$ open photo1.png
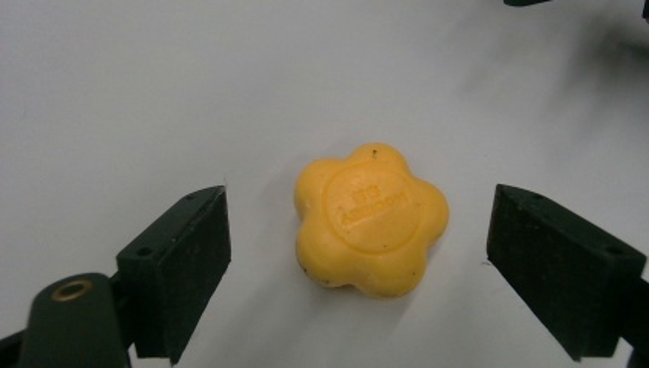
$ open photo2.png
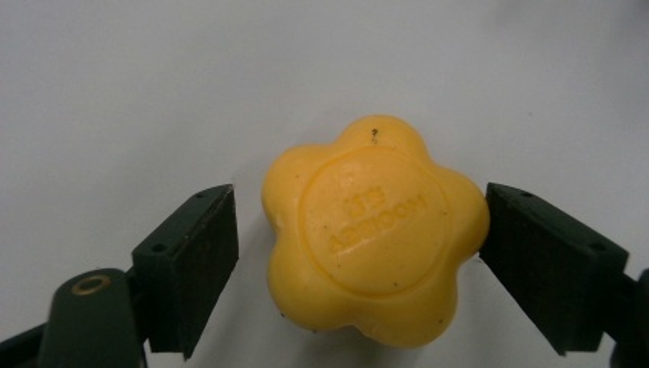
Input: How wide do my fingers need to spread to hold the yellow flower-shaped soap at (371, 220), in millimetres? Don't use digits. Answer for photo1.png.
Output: Fifty-nine millimetres
